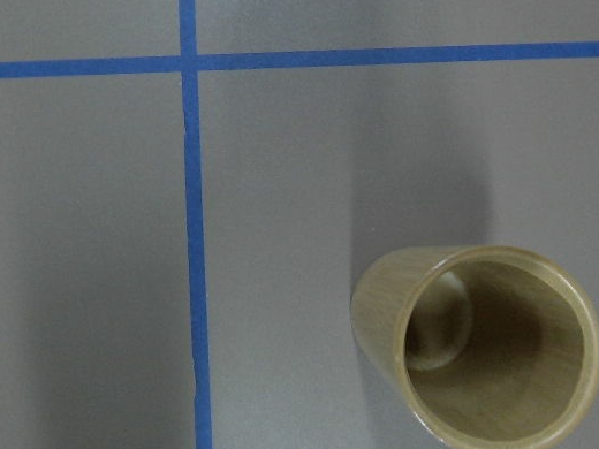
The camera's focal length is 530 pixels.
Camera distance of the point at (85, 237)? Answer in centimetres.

Around 33.0cm.

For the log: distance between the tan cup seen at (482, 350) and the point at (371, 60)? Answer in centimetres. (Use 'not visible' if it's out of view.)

Around 18.8cm.

